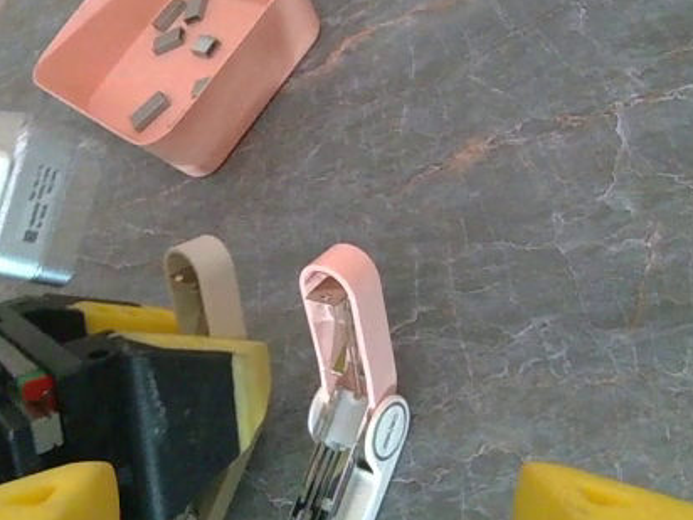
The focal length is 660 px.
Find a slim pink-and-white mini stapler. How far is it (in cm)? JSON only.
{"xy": [359, 416], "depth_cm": 23.0}
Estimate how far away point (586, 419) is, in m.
0.211
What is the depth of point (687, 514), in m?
0.073
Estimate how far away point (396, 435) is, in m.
0.230
